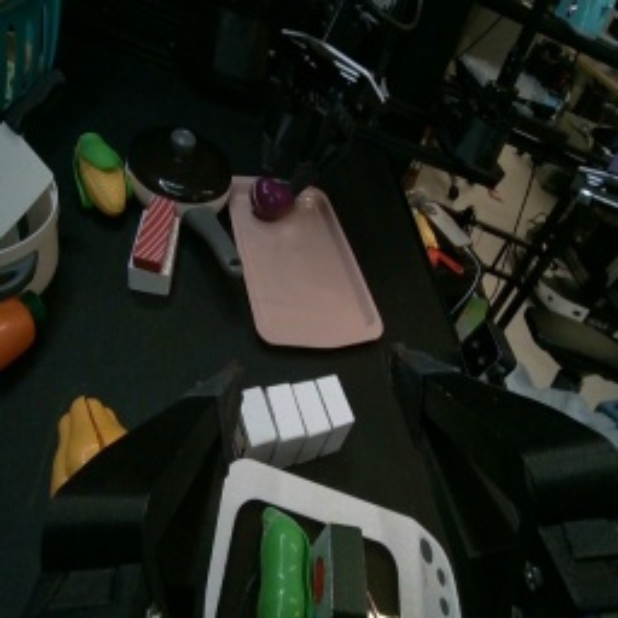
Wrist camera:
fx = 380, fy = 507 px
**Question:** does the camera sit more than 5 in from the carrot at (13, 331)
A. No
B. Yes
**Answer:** B.

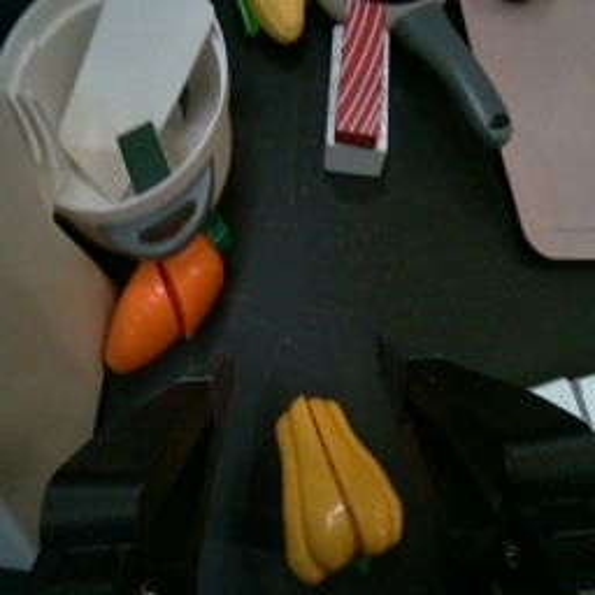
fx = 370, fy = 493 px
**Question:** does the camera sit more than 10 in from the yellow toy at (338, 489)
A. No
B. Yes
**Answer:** A.

